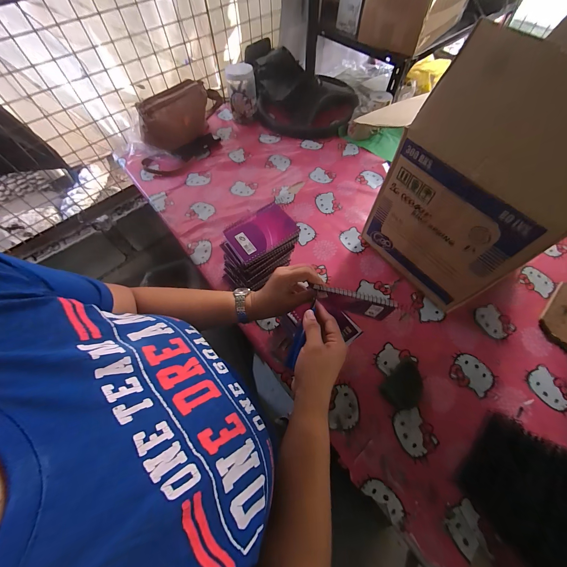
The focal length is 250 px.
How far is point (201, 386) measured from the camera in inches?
10.27

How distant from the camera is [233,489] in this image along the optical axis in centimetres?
20.7

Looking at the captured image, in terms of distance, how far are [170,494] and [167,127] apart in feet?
3.229

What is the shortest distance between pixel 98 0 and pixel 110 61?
12.7 centimetres

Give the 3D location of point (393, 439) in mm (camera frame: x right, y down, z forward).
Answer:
(208, 295, 469)

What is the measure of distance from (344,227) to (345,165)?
0.261 metres

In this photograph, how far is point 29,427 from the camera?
155mm

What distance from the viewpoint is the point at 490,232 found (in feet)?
1.311

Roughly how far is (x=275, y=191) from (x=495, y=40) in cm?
54.7

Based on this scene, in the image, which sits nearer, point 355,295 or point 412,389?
point 355,295

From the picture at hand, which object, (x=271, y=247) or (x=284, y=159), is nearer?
(x=271, y=247)

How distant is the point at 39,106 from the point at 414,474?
4.261 feet

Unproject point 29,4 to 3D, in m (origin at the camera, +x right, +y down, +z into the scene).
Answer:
(-0.598, -0.659, 0.586)

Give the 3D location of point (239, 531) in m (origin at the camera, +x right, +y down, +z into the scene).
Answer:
(-0.033, 0.188, 0.189)

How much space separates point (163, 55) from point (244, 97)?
289 millimetres

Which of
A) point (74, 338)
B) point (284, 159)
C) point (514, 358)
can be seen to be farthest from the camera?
point (284, 159)

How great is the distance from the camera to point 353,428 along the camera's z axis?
1.572ft

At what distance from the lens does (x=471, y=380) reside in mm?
512

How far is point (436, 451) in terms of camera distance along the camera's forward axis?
0.460 metres

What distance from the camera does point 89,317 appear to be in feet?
0.786

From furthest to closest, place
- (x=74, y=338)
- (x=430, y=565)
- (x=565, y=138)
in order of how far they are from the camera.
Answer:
(x=430, y=565) → (x=565, y=138) → (x=74, y=338)

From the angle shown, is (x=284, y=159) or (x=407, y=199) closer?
(x=407, y=199)

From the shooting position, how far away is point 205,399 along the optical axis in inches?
9.92
